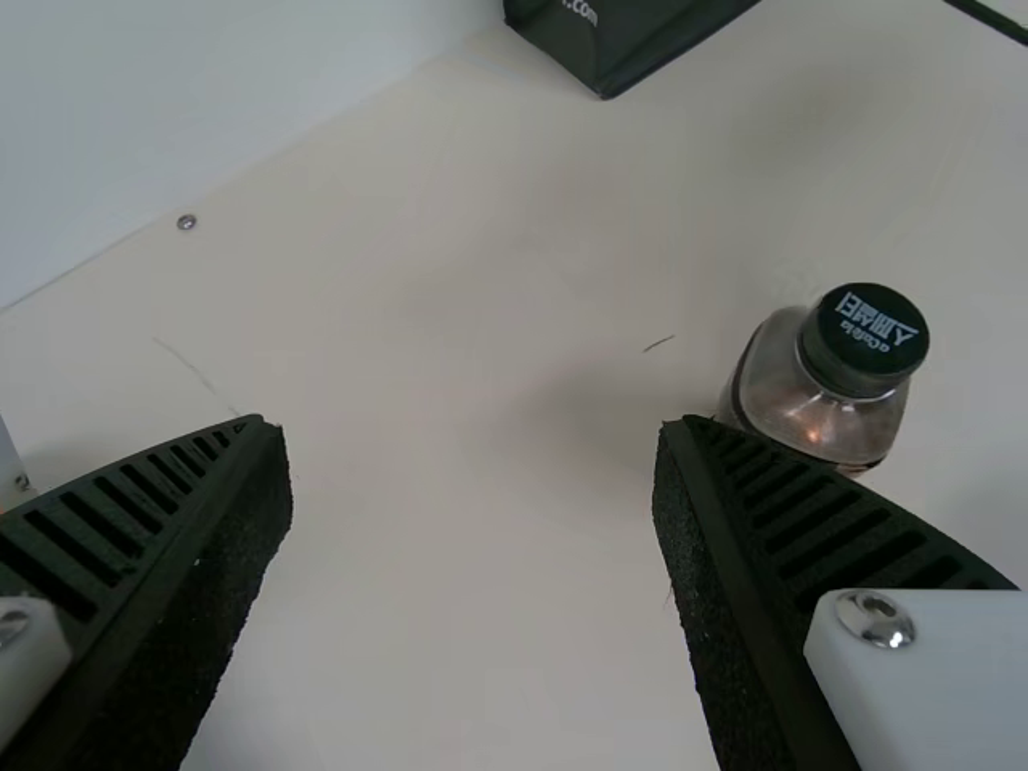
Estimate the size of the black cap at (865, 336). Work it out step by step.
Real size ~ 4.2 cm
Edges: (821, 381), (905, 297)
Apparent size = sqrt((905 - 821)**2 + (381 - 297)**2) = 119 px
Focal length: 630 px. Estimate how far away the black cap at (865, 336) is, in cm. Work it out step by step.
Depth = focal length * real size / apparent size = 630 * 4.2 / 119 = 22.2 cm
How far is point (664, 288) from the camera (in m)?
0.421
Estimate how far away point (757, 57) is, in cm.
50.3
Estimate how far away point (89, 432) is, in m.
0.406
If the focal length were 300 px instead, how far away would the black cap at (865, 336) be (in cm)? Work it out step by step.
Depth = focal length * real size / apparent size = 300 * 4.2 / 119 = 10.6 cm
